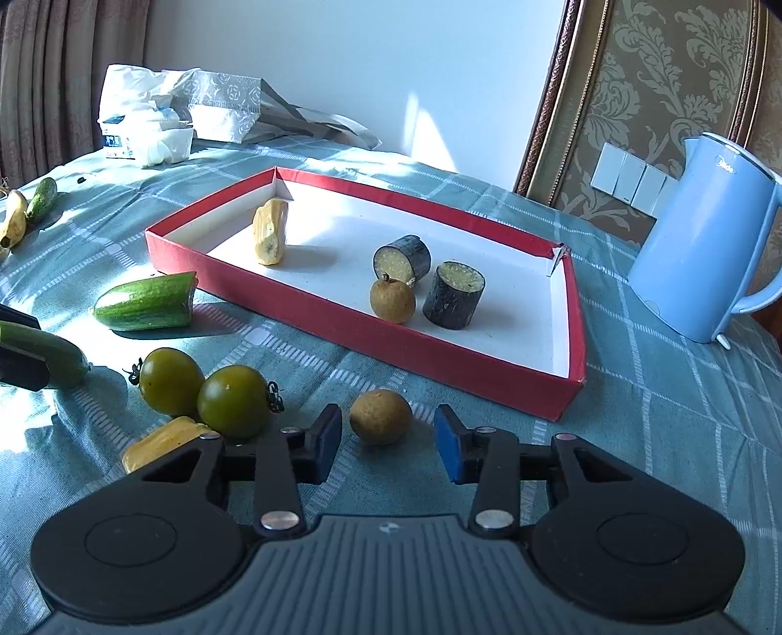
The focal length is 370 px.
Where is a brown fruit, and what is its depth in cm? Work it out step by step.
Location: (381, 415)
Edge pixels: (359, 437), (401, 395)
Apparent span = √((401 − 359)² + (437 − 395)²) = 59 px
True span ≈ 2.8 cm
Depth = focal length × true span ÷ apparent span = 370 × 2.8 ÷ 59 = 17.6 cm
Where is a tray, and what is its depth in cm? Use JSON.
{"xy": [514, 369], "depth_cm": 18.4}
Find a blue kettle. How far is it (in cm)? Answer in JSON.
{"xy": [696, 263], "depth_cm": 29.4}
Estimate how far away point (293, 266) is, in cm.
27.2
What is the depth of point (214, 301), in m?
0.233
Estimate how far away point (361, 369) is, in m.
0.210
